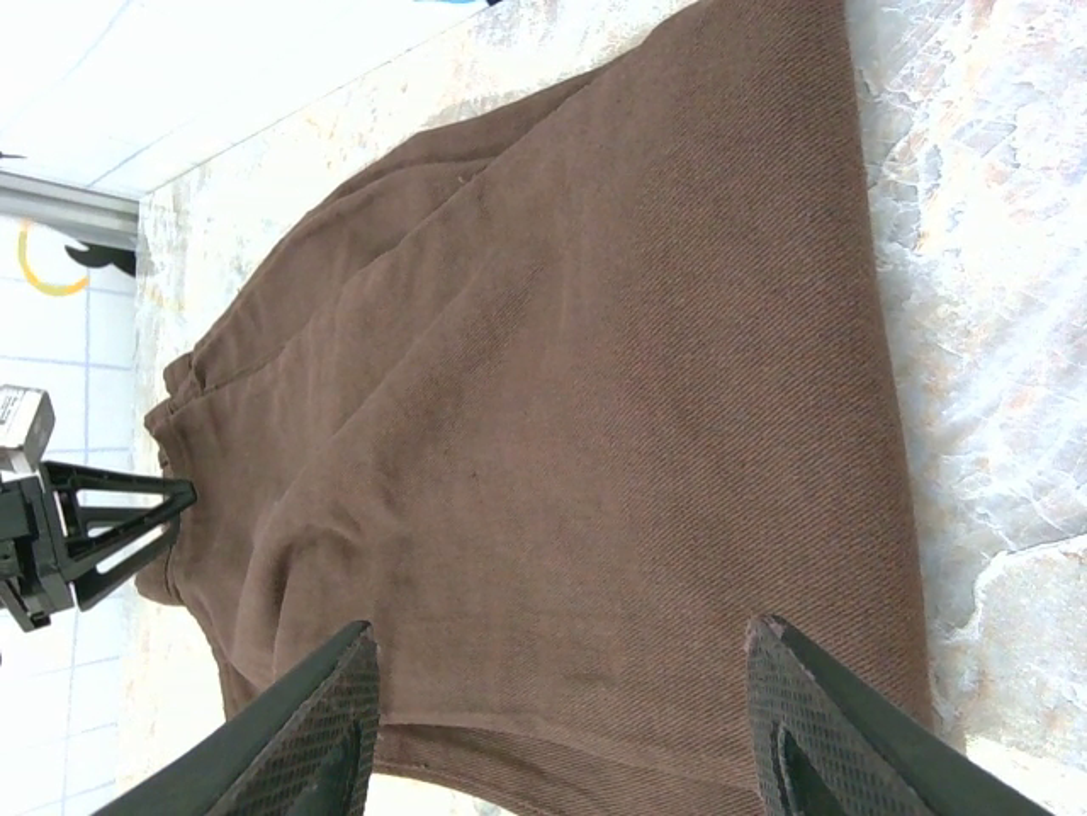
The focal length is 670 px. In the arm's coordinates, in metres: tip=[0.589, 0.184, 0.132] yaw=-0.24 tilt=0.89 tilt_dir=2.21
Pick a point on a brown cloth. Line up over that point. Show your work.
Brown cloth: at (546, 412)
Where the gripper would land: (841, 563)
Offset right in the picture: about -0.103 m
Offset up in the picture: about 0.044 m
Picture right, in the arm's axes = (cos(yaw), sin(yaw)) = (cos(-0.24), sin(-0.24)) = (0.971, -0.238)
Picture up, in the arm's axes = (-sin(yaw), cos(yaw)) = (0.238, 0.971)
Move = offset right * picture right + offset up * picture up = -0.103 * (0.971, -0.238) + 0.044 * (0.238, 0.971) = (-0.090, 0.067) m
Goal = tip + move = (0.589, 0.184) + (-0.090, 0.067) = (0.499, 0.251) m
Distance to move = sqrt((-0.090)^2 + 0.067^2) = 0.112 m
Lined up before the move (within 0.02 m)? 0.112 >= 0.02, so no
